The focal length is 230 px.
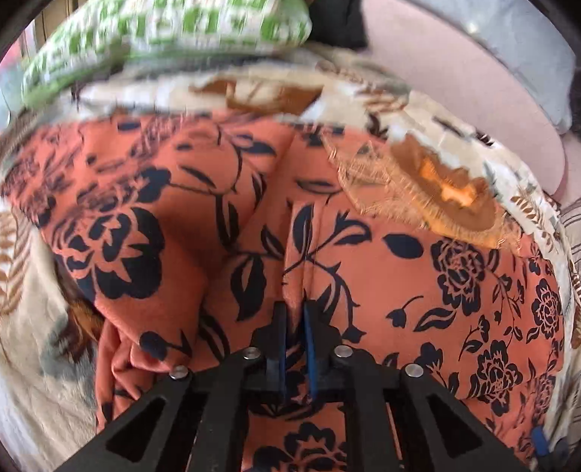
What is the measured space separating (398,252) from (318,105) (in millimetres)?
161

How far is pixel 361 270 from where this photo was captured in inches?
5.18

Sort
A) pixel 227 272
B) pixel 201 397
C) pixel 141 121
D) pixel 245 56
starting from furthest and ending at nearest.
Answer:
1. pixel 245 56
2. pixel 141 121
3. pixel 227 272
4. pixel 201 397

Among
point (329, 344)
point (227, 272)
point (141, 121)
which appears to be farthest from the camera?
point (141, 121)

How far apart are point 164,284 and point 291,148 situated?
5.45 inches

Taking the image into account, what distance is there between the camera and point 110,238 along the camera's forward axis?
0.210 ft

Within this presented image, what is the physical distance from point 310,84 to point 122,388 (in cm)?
32.2

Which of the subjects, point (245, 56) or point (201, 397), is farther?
point (245, 56)

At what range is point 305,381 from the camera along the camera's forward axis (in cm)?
9.6

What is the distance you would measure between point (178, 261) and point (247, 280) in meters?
0.048

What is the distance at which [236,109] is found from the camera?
17.2 centimetres

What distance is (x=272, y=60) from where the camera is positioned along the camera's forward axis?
0.864 feet

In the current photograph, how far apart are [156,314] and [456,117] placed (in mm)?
476

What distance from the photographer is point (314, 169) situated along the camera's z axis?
167 mm

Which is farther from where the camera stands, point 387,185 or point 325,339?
point 387,185

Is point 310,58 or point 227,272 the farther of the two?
point 310,58

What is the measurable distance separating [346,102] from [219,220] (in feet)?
0.680

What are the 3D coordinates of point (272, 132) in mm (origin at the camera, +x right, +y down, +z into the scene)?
(-12, -69, 142)

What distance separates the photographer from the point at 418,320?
0.399 feet

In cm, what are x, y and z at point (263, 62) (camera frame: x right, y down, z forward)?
(-3.7, -24.6, 25.7)

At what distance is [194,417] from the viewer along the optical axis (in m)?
0.049

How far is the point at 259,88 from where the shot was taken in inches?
7.97

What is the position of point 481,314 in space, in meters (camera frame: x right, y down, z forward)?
(0.153, 0.060, 0.129)
